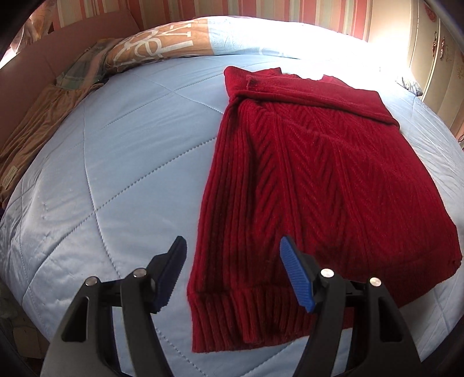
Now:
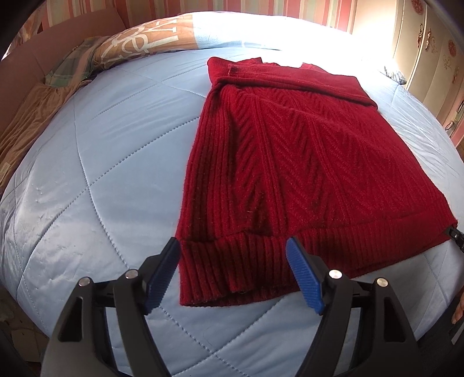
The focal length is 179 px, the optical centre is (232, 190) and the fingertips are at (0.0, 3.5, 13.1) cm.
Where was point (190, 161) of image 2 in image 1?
[205, 199]
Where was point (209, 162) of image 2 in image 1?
[226, 200]
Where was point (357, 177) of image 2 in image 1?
[380, 215]
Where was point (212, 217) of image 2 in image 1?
[228, 268]
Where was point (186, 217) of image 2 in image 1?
[200, 268]
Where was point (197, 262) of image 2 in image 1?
[211, 314]
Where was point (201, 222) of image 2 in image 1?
[216, 273]
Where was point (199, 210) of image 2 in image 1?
[214, 259]
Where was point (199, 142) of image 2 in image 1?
[216, 175]
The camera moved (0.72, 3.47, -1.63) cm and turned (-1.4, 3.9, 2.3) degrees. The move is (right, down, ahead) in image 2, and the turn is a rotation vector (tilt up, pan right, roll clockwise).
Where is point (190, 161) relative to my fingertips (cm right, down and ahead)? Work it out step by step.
In image 1: (205, 199)
Lens distortion: small
Corrected for the turn = (205, 199) rotated by (1.4, -3.9, -2.3) degrees = (193, 196)
Disparity in y = 196 - 161 = 35 px
Pixels from centre = 196 - 190 = 6 px
Depth = (focal length × move down - pixels from centre × move ahead) / disparity = (179 × 3.47 - 6 × (-1.63)) / 35 = (621.13 - (-9.78)) / 35 = 630.91 / 35 = 18.0 cm
Right of the camera = (x - centre x) × depth / focal length = (190 - 232) × 18.0 / 179 = -4.2 cm
Down from the camera = (y - centre y) × depth / focal length = (161 - 190) × 18.0 / 179 = -2.9 cm
From the fingertips = (right, down, depth) - fingertips = (-4.2, -2.9, 18.0) - (0.0, 3.5, 13.1) = (-4.2, -6.4, 4.9) cm
Is that point where the fingertips would close? no
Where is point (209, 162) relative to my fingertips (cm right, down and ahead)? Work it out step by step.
In image 1: (226, 200)
Lens distortion: small
Corrected for the turn = (226, 200) rotated by (1.4, -3.9, -2.3) degrees = (214, 196)
Disparity in y = 196 - 162 = 34 px
Pixels from centre = 196 - 190 = 6 px
Depth = (focal length × move down - pixels from centre × move ahead) / disparity = (179 × 3.47 - 6 × (-1.63)) / 34 = (621.13 - (-9.78)) / 34 = 630.91 / 34 = 18.6 cm
Right of the camera = (x - centre x) × depth / focal length = (209 - 232) × 18.6 / 179 = -2.4 cm
Down from the camera = (y - centre y) × depth / focal length = (162 - 190) × 18.6 / 179 = -2.9 cm
From the fingertips = (right, down, depth) - fingertips = (-2.4, -2.9, 18.6) - (0.0, 3.5, 13.1) = (-2.4, -6.4, 5.5) cm
Is that point where the fingertips would close? no
